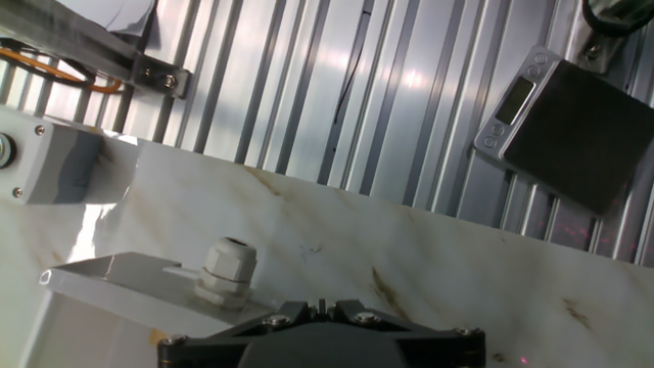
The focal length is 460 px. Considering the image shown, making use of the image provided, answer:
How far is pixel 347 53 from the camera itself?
1.406 feet

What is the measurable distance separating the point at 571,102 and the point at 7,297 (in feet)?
1.792

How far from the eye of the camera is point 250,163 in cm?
43.2

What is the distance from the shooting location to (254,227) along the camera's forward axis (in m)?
0.426

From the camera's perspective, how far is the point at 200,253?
0.429m

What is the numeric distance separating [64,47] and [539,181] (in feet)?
1.251

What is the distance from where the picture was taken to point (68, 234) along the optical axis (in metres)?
0.439

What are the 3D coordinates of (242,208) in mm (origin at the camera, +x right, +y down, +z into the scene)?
(-81, 26, 428)

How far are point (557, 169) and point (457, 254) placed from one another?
0.111m

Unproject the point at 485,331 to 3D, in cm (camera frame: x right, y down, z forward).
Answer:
(13.7, 13.4, 40.8)

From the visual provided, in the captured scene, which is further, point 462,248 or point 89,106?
point 89,106

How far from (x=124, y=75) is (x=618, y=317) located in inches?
18.58

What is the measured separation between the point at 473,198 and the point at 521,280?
82mm

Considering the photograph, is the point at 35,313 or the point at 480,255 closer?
the point at 480,255

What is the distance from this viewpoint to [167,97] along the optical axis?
0.439 m

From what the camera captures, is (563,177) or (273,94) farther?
(273,94)

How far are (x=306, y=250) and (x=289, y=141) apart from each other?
0.102m

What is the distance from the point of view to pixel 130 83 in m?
0.410

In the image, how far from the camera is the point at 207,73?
43.7 cm

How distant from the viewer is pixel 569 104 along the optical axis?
15.65 inches

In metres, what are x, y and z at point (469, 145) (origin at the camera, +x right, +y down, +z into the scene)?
(0.126, -0.031, 0.417)
